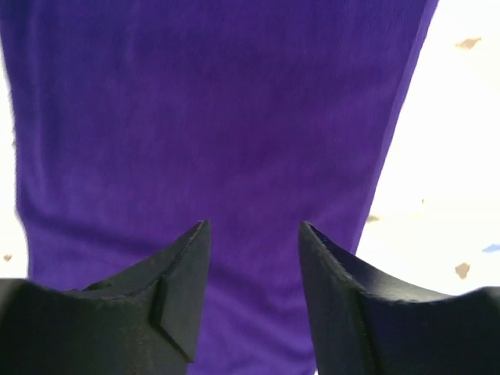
Would the cloth @ [203, 117] remain out ahead of the end effector after it moves 7 cm forward?
Yes
left shift needed to align gripper with the cloth @ [203, 117]?
Yes
